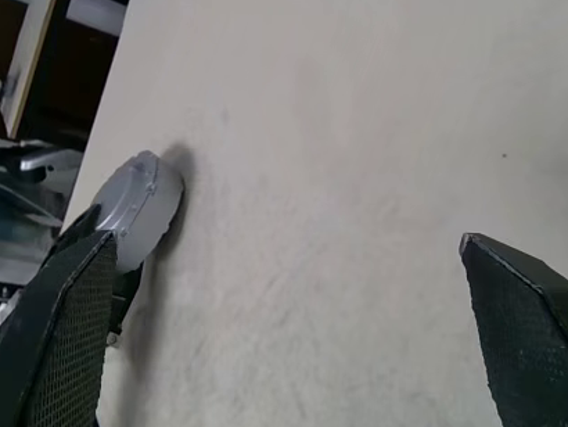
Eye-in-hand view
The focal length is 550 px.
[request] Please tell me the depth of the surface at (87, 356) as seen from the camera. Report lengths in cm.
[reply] 8.6 cm
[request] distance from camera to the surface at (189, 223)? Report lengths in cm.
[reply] 35.9 cm
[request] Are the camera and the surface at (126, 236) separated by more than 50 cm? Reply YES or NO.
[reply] NO
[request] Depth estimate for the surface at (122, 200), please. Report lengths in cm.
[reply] 37.3 cm
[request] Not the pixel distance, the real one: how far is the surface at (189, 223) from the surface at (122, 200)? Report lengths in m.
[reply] 0.054 m
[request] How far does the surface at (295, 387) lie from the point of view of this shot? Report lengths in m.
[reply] 0.244 m
